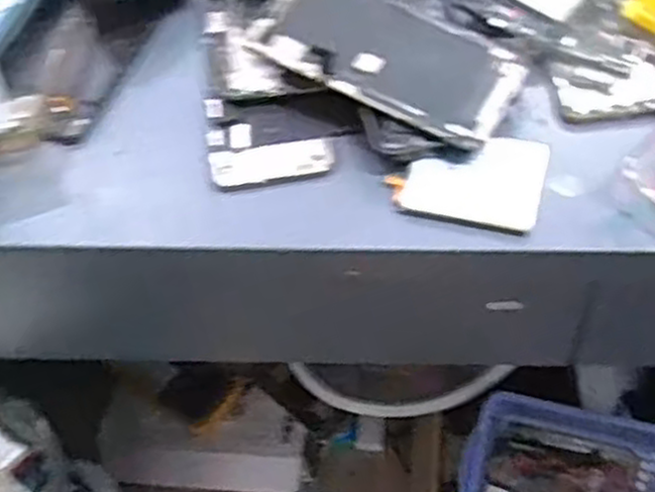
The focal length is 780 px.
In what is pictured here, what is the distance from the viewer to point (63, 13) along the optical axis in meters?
0.535

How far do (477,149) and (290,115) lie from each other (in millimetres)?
115

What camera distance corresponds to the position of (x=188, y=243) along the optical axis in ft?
1.438

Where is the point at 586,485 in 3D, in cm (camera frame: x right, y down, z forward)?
(28.4, 26.0, 80.4)

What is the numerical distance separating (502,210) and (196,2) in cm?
25.6

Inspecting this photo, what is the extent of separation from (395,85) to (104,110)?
181mm

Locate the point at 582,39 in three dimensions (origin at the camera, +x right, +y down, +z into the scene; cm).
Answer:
(15.9, -12.7, 46.7)

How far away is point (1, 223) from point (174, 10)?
0.180 m

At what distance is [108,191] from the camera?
0.472 metres

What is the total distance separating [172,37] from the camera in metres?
0.523

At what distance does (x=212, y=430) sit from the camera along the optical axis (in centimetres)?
102.1

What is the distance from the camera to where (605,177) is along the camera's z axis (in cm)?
41.8

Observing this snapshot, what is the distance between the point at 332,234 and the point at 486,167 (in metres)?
0.095

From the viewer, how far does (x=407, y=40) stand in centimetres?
46.0

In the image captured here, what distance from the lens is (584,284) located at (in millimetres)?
806

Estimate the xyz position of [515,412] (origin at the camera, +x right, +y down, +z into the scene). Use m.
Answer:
(0.213, 0.187, 0.844)

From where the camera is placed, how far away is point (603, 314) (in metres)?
0.812
